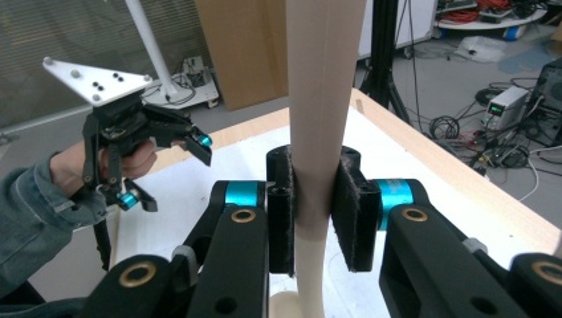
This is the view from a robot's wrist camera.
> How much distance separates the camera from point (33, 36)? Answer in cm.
206.1 cm
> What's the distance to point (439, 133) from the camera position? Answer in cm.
149.9 cm
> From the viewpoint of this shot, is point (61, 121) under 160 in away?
yes
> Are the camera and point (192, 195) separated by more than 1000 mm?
no
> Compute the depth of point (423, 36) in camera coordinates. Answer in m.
2.303 m
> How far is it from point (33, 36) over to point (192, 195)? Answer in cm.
243.6 cm
